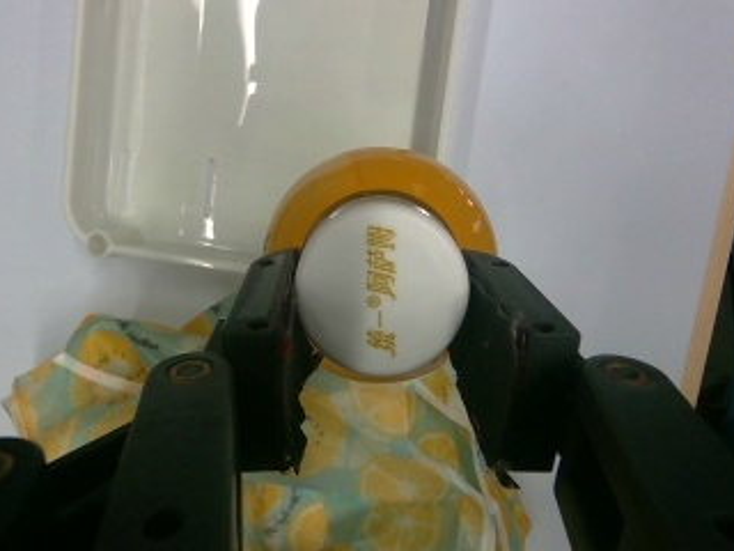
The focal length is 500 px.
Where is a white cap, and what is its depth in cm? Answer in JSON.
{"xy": [381, 276], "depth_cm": 9.0}
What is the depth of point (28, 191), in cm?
32.0
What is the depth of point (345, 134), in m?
0.290
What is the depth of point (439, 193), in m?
0.122
